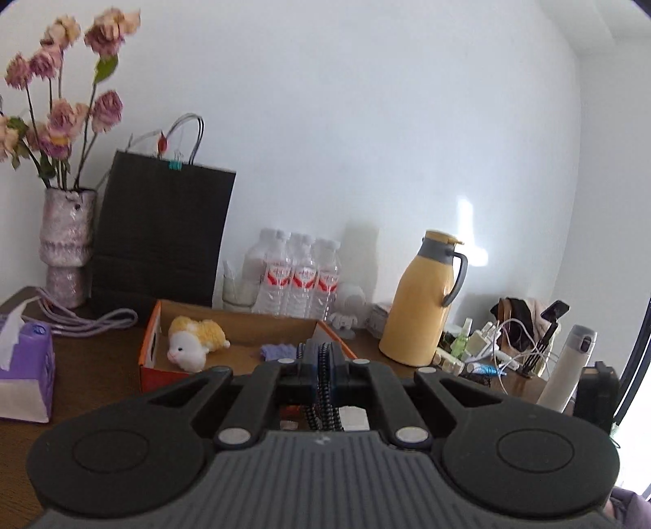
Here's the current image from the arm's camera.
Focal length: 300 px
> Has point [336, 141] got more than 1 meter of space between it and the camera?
No
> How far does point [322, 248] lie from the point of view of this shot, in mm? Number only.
729
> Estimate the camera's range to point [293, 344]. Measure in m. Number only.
0.616
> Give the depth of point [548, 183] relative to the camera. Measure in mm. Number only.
1076
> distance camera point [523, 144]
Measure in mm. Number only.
945
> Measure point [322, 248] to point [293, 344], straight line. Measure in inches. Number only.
9.6
